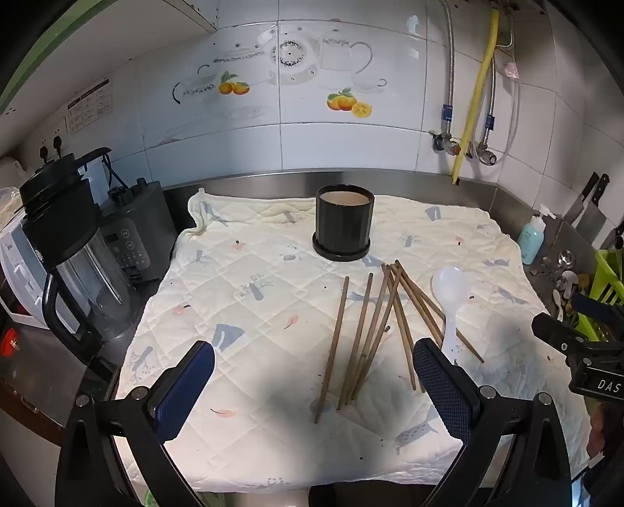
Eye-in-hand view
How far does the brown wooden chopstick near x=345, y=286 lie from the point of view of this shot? 38.7 centimetres, roughly.
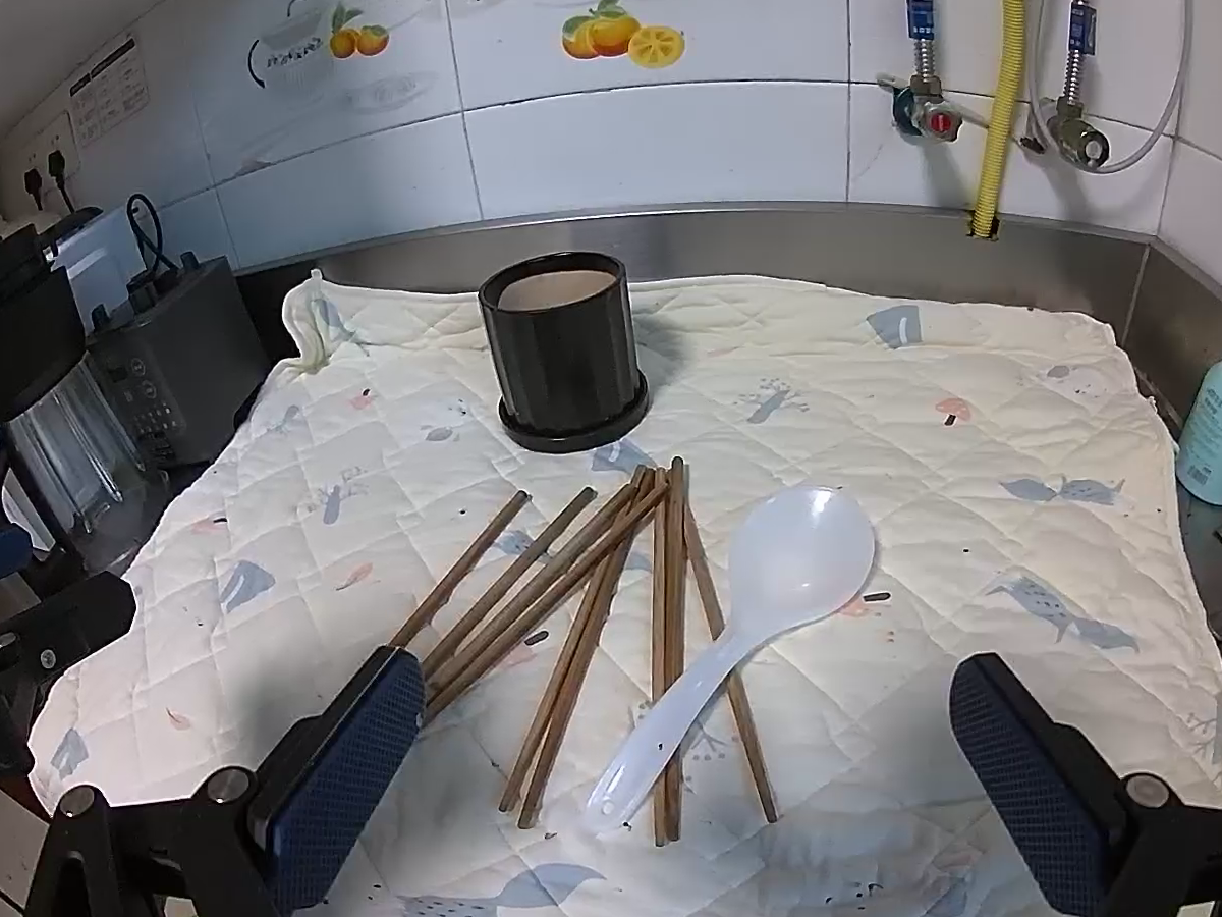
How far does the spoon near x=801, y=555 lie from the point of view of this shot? 34.5 centimetres, roughly.
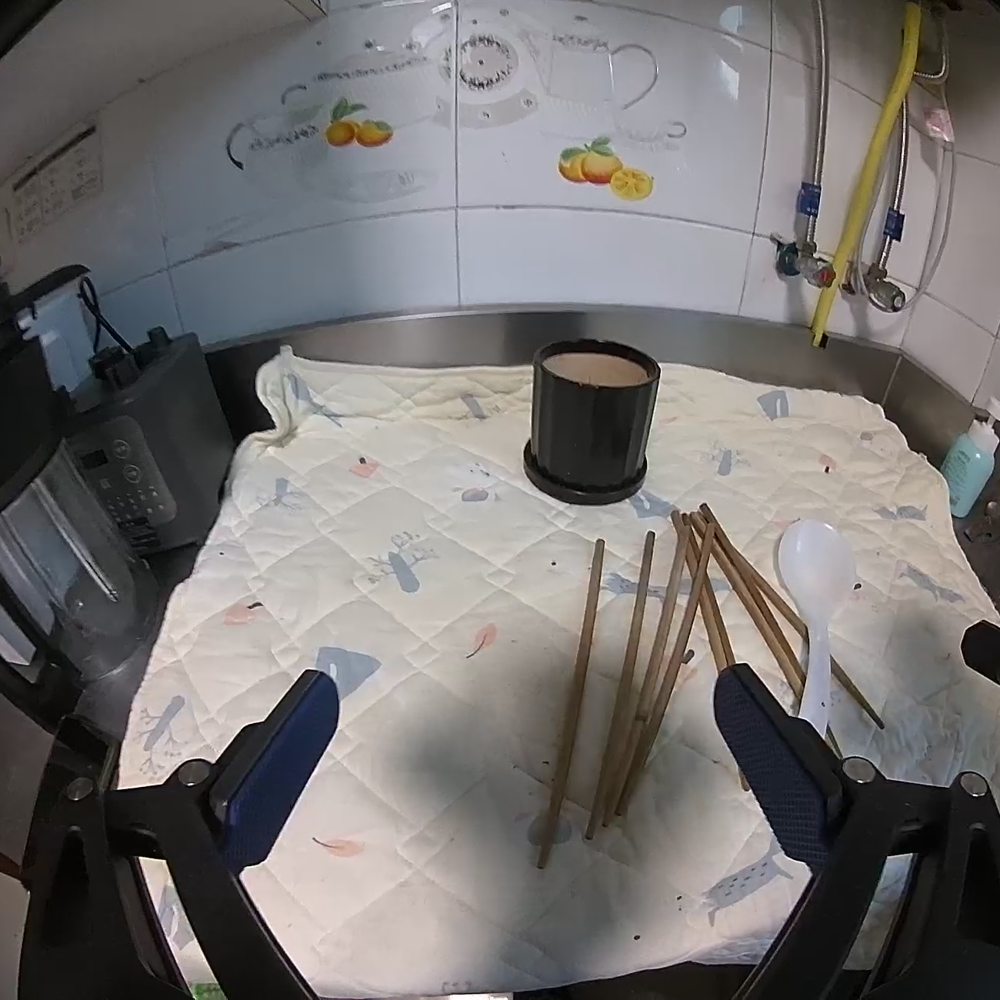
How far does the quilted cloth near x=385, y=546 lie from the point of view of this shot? 35.8 centimetres, roughly.
